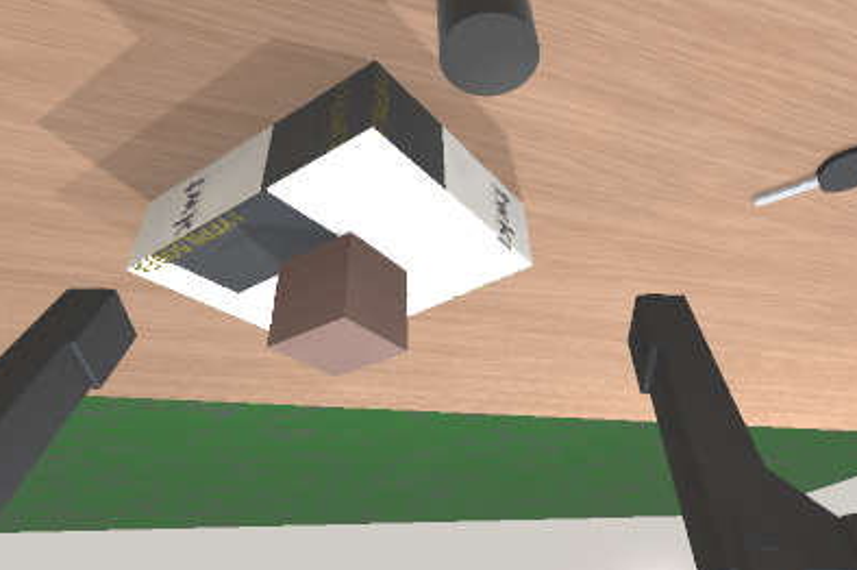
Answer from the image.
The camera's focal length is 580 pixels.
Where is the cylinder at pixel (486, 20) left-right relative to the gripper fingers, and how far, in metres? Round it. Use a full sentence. The side offset from the fingertips to the cylinder at pixel (486, 20) works out to 0.02 m to the right.
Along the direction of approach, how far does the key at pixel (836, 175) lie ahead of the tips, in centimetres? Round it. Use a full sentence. Measured along the approach axis, the fingertips are short of the key at pixel (836, 175) by 14 cm.
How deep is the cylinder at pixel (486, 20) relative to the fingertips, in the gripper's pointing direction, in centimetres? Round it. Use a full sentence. The forward offset of the cylinder at pixel (486, 20) from the gripper's fingertips along the gripper's pointing direction is 6 cm.
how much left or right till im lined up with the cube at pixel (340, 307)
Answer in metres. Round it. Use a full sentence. For the fingers to line up with the cube at pixel (340, 307), the hand should shift 0.03 m to the left.
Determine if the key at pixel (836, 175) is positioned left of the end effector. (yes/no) no
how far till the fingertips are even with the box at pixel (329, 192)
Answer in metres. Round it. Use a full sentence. The box at pixel (329, 192) lies ahead of the gripper tips, along the gripper axis, by 0.08 m.
